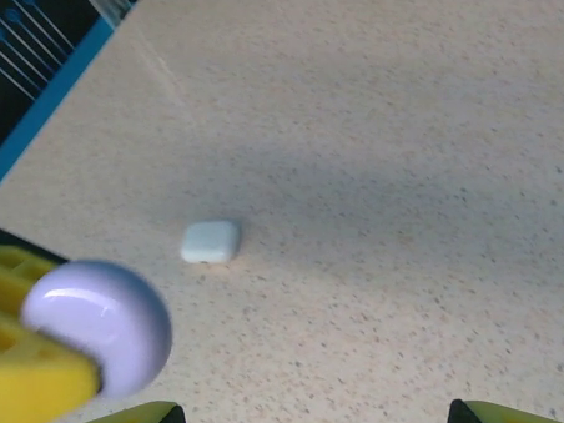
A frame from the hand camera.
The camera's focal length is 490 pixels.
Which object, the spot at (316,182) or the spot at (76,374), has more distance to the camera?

The spot at (316,182)

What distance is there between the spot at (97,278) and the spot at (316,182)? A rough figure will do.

35 centimeters

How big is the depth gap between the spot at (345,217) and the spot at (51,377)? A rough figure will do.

31 centimeters

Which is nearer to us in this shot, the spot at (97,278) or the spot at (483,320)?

The spot at (97,278)

